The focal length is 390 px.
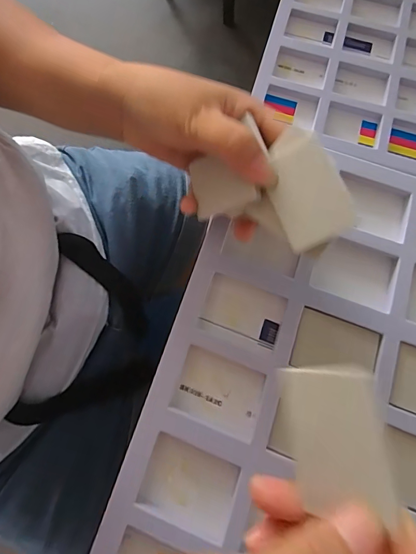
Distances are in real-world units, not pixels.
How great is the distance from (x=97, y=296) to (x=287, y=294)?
0.595 ft

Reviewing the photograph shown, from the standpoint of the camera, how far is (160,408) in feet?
0.93

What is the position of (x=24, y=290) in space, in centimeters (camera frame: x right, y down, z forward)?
(-12.9, 0.3, 28.5)

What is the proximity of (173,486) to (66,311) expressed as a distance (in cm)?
15.1

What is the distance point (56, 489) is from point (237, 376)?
0.24m

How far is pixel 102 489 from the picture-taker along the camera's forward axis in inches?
17.81

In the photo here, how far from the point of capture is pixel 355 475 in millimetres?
178

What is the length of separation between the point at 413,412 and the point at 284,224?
15.8cm

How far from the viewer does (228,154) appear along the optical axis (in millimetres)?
200

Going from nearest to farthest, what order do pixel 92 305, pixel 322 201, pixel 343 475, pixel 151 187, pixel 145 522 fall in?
pixel 343 475, pixel 322 201, pixel 145 522, pixel 92 305, pixel 151 187

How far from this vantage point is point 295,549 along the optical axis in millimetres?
168

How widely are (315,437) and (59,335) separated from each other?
0.767 ft

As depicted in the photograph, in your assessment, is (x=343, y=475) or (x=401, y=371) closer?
(x=343, y=475)

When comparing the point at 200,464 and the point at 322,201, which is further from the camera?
the point at 200,464

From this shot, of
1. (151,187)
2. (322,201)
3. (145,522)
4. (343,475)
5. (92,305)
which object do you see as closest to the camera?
(343,475)

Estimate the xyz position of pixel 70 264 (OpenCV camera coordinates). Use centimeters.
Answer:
(-12.1, -1.8, 34.8)

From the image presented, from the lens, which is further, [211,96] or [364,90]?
[364,90]

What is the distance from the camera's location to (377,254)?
28.8 cm

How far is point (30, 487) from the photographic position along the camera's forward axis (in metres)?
0.42

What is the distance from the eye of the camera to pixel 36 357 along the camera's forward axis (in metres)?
0.34

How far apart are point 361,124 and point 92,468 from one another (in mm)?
434

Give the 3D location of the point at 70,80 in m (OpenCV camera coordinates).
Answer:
(-0.092, -0.130, 0.230)

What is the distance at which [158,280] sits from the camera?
0.49 meters
